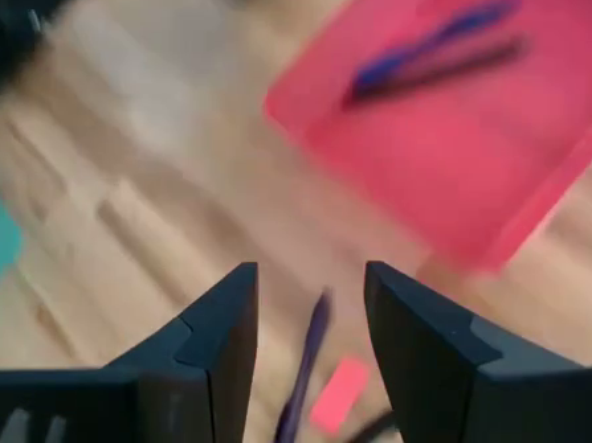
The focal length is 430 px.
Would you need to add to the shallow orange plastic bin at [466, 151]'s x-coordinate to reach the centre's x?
no

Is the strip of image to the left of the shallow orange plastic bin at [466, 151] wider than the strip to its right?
yes

